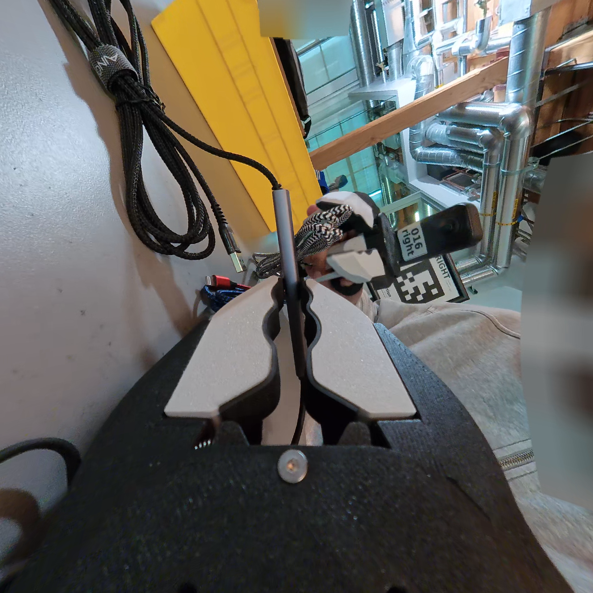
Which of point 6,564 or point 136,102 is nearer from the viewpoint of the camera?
point 6,564

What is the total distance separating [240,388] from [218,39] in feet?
1.124

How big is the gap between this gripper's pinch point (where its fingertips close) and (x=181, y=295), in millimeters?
64

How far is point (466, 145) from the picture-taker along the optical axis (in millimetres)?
2693

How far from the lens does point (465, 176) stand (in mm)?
3510

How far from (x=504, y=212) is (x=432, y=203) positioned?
1309mm

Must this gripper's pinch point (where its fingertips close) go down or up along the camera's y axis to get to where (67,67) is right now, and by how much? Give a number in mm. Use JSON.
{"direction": "up", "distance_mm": 102}

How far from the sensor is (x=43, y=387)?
0.225ft

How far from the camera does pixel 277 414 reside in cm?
20.1

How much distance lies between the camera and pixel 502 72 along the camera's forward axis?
7.506ft

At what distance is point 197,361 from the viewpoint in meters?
0.078

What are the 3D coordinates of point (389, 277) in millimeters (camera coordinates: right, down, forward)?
(100, -20, 266)

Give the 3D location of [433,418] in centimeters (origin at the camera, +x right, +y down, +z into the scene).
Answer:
(3.4, 3.0, 6.2)

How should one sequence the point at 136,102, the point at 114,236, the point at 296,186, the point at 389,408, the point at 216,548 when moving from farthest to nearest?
1. the point at 296,186
2. the point at 136,102
3. the point at 114,236
4. the point at 389,408
5. the point at 216,548

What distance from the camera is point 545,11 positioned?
1.731 metres

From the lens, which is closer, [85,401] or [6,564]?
[6,564]

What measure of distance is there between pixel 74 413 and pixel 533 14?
3.061 meters

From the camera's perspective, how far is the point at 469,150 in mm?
2967

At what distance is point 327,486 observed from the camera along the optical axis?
4.7 centimetres

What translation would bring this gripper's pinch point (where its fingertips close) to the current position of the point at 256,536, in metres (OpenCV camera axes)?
(-0.005, 0.049, -0.103)

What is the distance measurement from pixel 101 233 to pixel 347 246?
0.642ft

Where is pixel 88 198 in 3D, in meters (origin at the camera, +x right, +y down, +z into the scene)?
(-0.087, -0.041, 0.105)

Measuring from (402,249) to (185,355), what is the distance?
0.283 meters

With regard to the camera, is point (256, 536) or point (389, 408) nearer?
point (256, 536)

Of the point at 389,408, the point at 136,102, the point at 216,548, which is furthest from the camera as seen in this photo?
the point at 136,102

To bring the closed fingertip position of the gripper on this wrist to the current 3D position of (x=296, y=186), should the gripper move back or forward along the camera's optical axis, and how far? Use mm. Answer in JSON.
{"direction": "forward", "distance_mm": 217}

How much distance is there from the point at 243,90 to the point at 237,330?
314 mm
